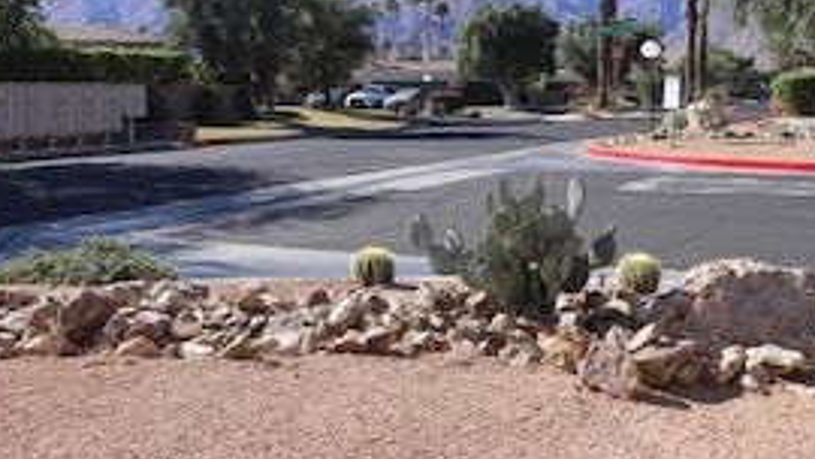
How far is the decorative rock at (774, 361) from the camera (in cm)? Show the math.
Edge pixels: (745, 355), (811, 368)
True size ≈ 34.7 cm
Size in the image = √((811 − 745)² + (368 − 355)²) = 67 px
Focal length ≈ 1070 px
Distance = focal length × true size ÷ size in the image = 1070 × 34.7 ÷ 67 = 554.2 cm
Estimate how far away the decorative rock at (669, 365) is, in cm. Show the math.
Edge pixels: (633, 358), (697, 358)
True size ≈ 32.3 cm
Size in the image = 697 − 633 = 64 px
Distance = focal length × true size ÷ size in the image = 1070 × 32.3 ÷ 64 = 540.0 cm
